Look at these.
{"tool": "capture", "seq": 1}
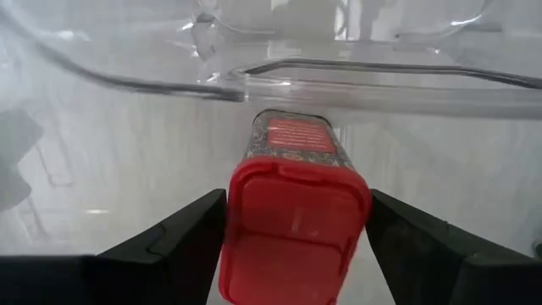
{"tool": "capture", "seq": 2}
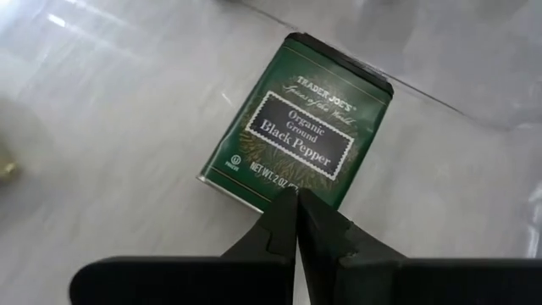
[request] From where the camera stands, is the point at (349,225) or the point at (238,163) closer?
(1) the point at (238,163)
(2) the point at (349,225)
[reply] 2
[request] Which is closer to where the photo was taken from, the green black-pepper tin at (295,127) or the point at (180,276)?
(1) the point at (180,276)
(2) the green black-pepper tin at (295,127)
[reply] 1
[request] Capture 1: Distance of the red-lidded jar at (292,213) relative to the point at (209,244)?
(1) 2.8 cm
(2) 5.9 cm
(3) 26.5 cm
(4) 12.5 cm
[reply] 1
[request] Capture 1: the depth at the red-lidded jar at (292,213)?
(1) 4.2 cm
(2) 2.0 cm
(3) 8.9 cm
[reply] 3
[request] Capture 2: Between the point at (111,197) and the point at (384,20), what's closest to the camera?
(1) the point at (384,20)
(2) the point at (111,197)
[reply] 2
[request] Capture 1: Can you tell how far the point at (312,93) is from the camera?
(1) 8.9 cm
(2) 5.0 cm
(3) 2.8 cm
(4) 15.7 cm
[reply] 4
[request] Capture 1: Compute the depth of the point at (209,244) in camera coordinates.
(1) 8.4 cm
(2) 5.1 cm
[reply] 1
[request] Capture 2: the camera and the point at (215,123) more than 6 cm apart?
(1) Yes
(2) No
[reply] 1
